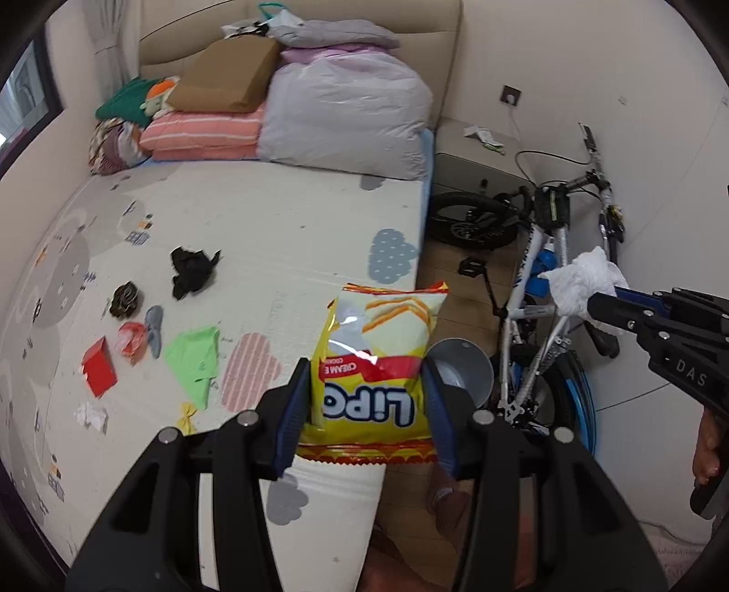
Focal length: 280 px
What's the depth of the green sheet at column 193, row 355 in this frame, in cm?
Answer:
48.0cm.
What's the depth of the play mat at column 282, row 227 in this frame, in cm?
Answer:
66.2cm.
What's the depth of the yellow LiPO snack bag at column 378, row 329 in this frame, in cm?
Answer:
10.5cm.
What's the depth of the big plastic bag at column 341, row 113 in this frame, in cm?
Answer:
62.6cm.
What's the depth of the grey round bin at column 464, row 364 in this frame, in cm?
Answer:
86.0cm.
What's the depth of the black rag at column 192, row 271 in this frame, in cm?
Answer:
51.9cm.
